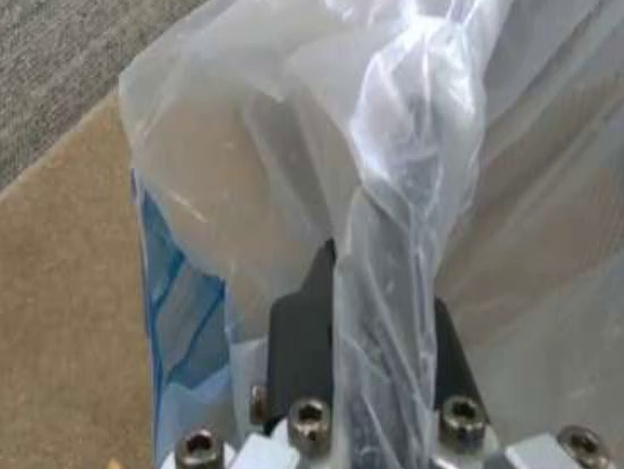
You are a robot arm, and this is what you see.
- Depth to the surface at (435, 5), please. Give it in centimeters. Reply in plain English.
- The camera sees the surface at (435, 5) at a depth of 14.0 cm.
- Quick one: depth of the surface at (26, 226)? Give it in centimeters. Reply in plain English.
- The surface at (26, 226) has a depth from the camera of 43.8 cm.
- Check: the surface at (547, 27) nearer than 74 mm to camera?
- no
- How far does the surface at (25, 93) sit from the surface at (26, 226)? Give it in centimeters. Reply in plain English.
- A straight line from the surface at (26, 226) to the surface at (25, 93) would be 10.2 cm long.
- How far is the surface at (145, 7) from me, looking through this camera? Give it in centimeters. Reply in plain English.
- Looking through the camera, the surface at (145, 7) is about 56.8 cm away.
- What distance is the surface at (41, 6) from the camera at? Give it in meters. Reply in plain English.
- From the lens, the surface at (41, 6) is about 0.524 m away.
